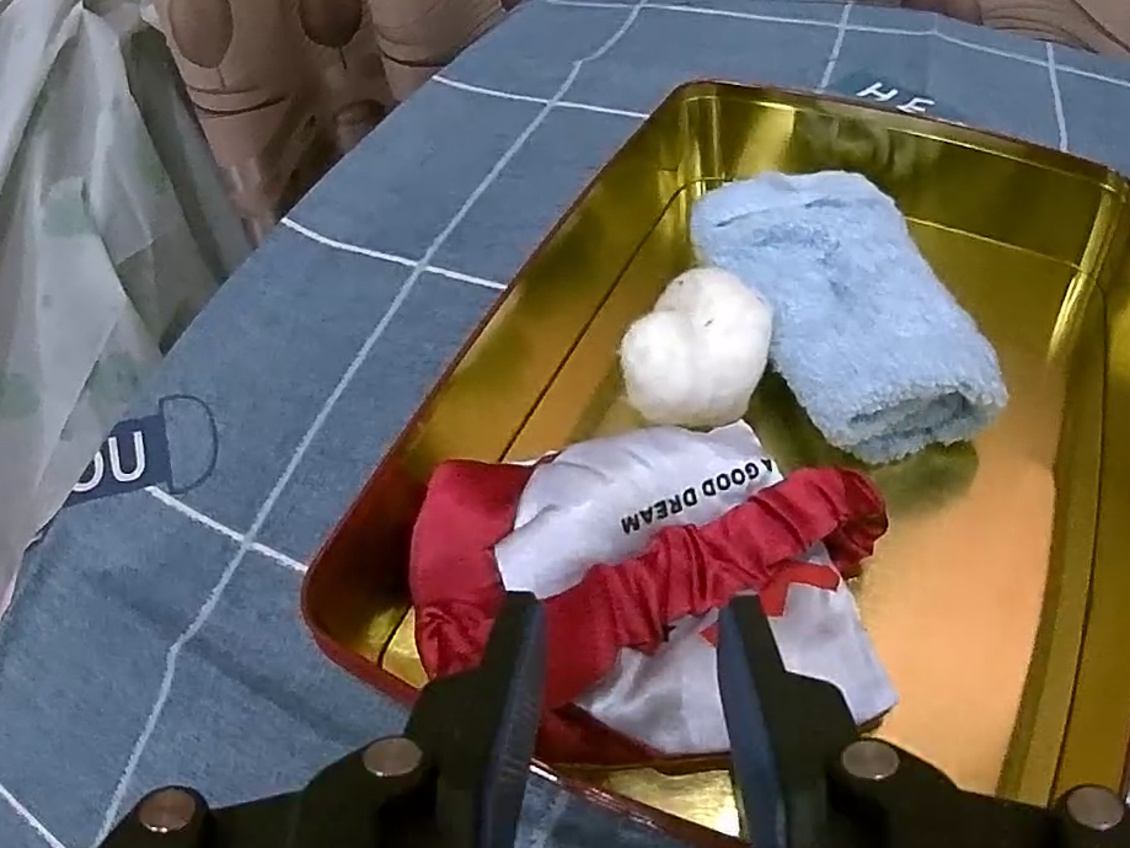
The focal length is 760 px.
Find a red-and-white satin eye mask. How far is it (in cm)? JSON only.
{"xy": [680, 572], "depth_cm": 17.0}
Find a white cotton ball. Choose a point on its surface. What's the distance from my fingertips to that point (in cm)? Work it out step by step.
Where the fingertips would meet: pixel (627, 607), depth ≈ 13.1 cm
White cotton ball: pixel (699, 351), depth ≈ 20.5 cm
Forward = object depth - fingertip depth = 20.5 - 13.1 = 7.4 cm
Right of the fingertips ≈ 1.9 cm
Down from the fingertips ≈ -5.1 cm
Straight-line distance = sqrt(forward^2 + right^2 + down^2) = sqrt(7.4^2 + 1.9^2 + (-5.1)^2) = 9.2 cm
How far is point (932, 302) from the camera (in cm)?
20.1
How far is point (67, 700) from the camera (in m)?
0.183
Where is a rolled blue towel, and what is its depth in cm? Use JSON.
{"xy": [858, 326], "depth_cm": 20.2}
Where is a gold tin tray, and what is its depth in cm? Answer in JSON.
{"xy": [1074, 523], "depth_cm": 19.3}
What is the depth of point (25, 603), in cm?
19.8
